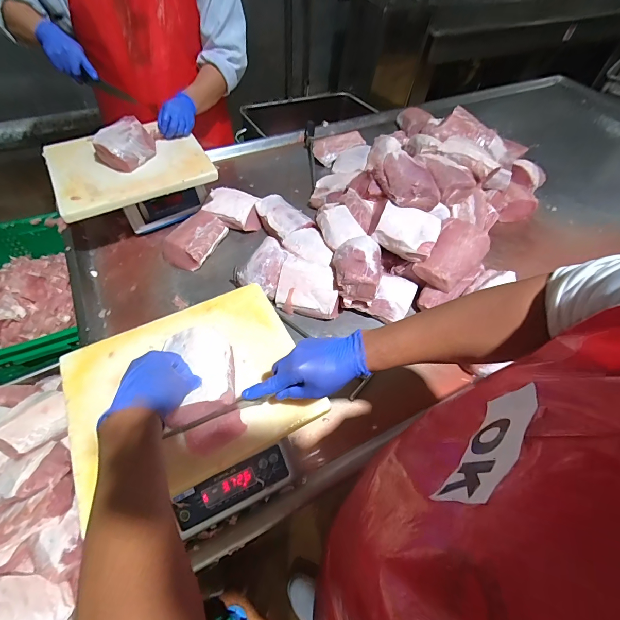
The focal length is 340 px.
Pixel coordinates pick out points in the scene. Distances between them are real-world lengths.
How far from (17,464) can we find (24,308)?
1.532ft

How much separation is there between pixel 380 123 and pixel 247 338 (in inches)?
47.81

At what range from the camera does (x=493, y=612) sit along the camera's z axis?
0.137 metres

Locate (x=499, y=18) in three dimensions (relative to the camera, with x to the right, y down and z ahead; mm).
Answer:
(1154, -1775, 2058)

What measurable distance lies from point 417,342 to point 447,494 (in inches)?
9.30

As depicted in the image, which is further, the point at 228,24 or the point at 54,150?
the point at 228,24

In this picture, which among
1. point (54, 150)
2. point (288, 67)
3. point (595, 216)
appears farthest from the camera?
point (288, 67)

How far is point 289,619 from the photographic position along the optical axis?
112.1 cm

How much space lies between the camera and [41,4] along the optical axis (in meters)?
0.895

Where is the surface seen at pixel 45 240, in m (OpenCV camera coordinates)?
(-0.882, -0.231, 1.123)

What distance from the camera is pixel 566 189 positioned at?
1168 mm

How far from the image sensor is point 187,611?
0.757 feet

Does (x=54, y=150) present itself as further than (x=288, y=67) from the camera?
No

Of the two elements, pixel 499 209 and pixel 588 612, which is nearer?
pixel 588 612

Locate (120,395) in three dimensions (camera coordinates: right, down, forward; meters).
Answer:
(-0.216, 0.097, 0.385)

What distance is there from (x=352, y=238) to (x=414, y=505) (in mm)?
691

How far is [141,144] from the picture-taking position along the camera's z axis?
0.839 metres

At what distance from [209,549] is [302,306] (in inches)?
19.25

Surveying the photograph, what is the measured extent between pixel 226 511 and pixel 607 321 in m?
0.565

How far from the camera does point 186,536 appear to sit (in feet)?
1.737

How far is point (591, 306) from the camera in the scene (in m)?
0.308

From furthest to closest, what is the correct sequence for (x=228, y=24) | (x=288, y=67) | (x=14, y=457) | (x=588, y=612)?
(x=288, y=67)
(x=228, y=24)
(x=14, y=457)
(x=588, y=612)

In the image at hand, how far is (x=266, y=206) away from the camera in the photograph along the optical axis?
38.34 inches
